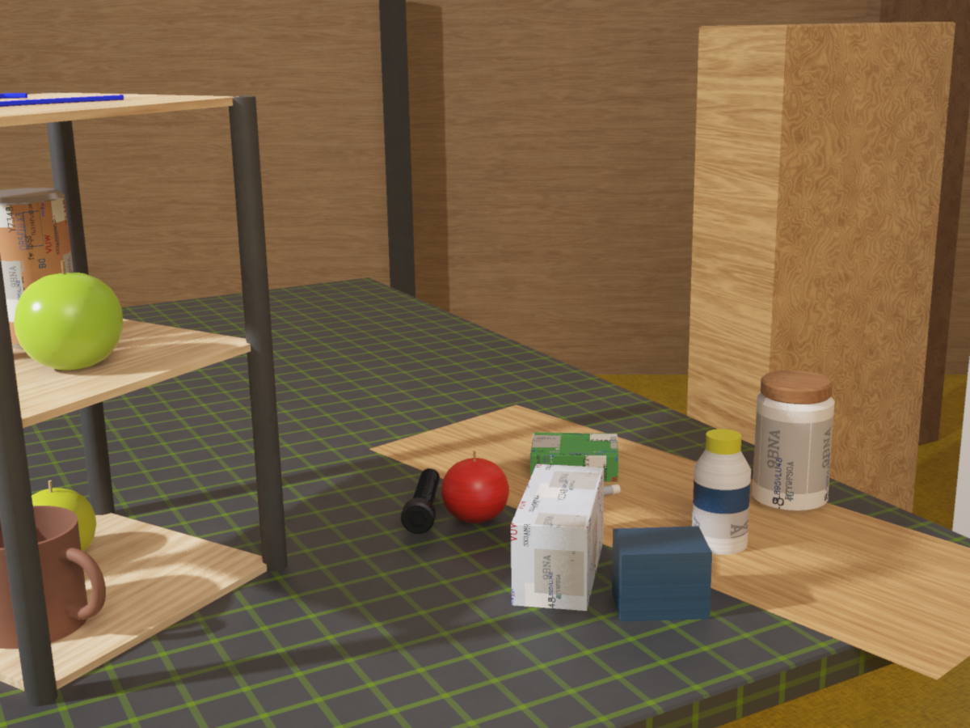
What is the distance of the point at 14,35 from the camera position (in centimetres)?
419.2

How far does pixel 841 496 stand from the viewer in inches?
45.48

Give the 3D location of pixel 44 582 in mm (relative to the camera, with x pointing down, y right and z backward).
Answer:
(162, -326, -879)

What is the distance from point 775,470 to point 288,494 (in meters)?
0.47

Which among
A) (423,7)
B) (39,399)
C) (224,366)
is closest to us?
(39,399)

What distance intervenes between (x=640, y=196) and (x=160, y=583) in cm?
343.0

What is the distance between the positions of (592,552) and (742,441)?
1.313 feet

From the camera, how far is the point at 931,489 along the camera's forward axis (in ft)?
10.76

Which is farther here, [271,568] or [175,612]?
[271,568]

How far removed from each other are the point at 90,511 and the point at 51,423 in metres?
0.43

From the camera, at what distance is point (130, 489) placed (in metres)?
1.20

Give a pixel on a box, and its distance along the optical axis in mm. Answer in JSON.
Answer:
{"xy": [558, 537], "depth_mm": 924}

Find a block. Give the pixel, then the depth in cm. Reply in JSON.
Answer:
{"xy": [661, 573], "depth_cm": 91.0}

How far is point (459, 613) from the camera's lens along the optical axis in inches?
36.92

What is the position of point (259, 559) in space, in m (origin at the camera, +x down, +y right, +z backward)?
(0.169, -0.195, -1.026)

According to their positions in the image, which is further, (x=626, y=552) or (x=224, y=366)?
(x=224, y=366)

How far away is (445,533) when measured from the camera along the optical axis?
108.6 centimetres

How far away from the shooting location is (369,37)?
4.12 meters

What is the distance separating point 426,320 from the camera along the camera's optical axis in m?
1.87
